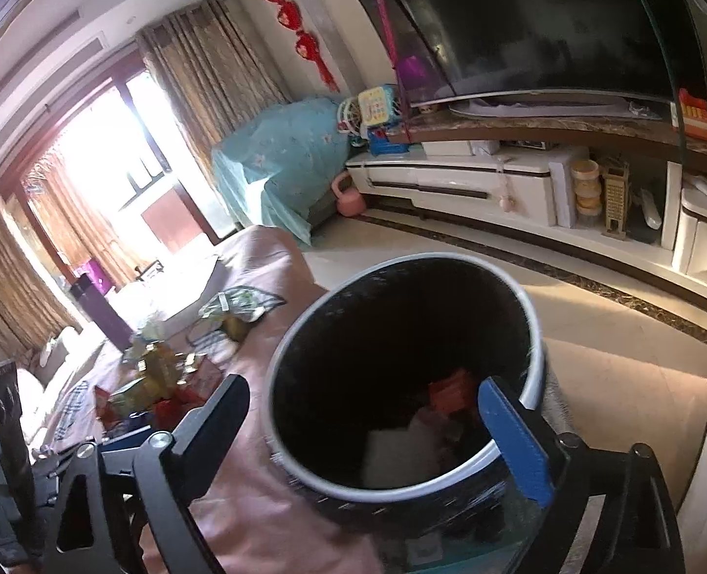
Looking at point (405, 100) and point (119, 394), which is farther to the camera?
point (405, 100)

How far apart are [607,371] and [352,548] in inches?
27.10

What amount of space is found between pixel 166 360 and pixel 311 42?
1.878m

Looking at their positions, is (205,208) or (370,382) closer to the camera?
(370,382)

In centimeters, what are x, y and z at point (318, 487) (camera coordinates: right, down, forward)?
(-2.0, 11.1, 13.9)

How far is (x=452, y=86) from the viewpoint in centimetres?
95.6

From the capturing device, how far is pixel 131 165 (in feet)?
8.861

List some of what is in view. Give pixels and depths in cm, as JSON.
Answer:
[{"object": "bin", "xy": [307, 466], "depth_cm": 16.4}]

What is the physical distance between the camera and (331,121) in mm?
1531

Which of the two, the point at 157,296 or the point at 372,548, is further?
the point at 157,296

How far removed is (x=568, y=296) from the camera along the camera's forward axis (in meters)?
0.699

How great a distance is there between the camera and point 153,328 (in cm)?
37.2

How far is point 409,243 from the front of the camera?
4.178 feet

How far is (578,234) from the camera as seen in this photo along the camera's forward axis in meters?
0.705

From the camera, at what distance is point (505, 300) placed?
7.77 inches

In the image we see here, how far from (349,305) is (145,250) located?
3904 millimetres

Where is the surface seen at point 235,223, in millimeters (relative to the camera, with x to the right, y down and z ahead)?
(-979, -529, 2329)

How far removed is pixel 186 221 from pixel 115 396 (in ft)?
11.674
